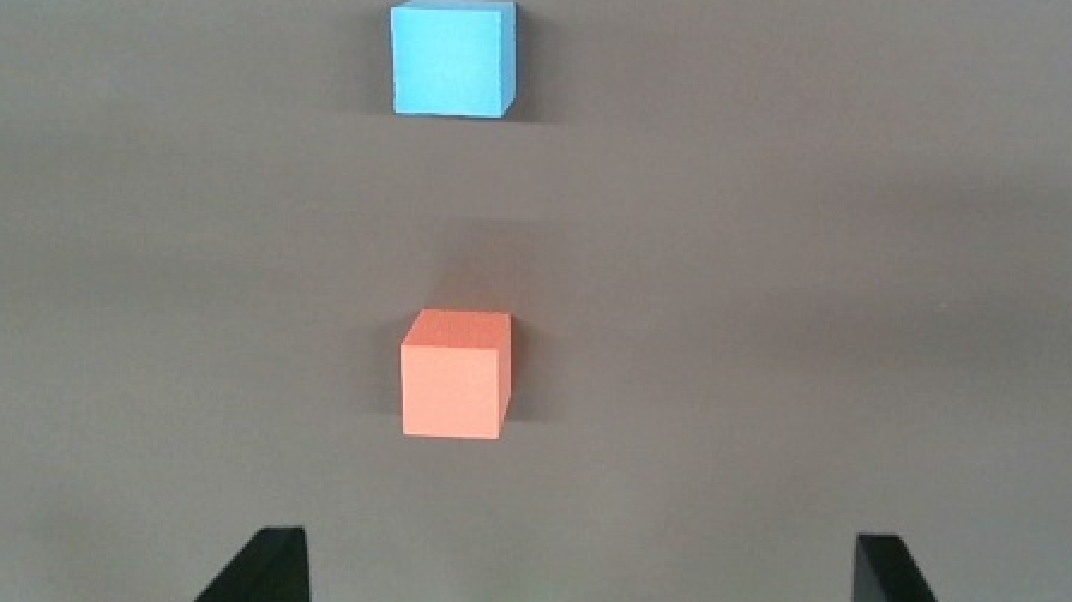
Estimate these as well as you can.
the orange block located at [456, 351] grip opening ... 67 millimeters
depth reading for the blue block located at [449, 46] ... 513 millimeters
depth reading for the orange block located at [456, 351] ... 573 millimeters
